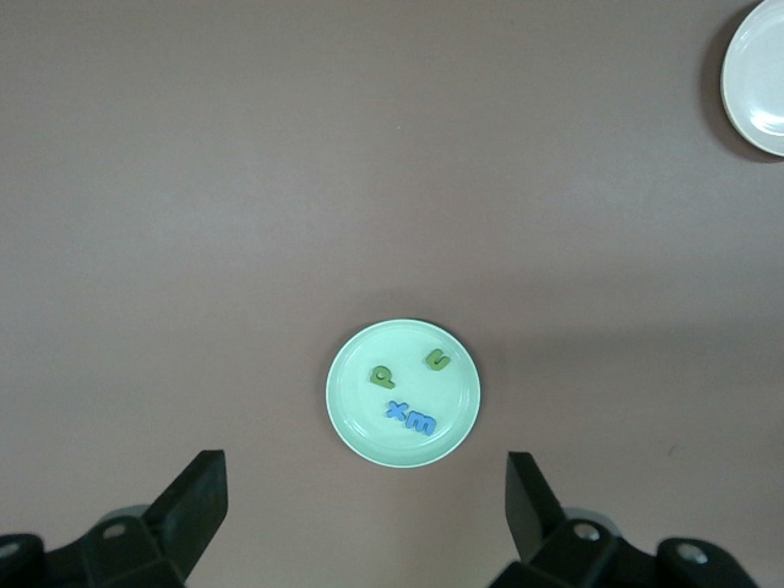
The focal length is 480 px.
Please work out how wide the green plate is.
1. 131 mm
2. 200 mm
2.
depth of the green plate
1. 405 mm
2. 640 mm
2.
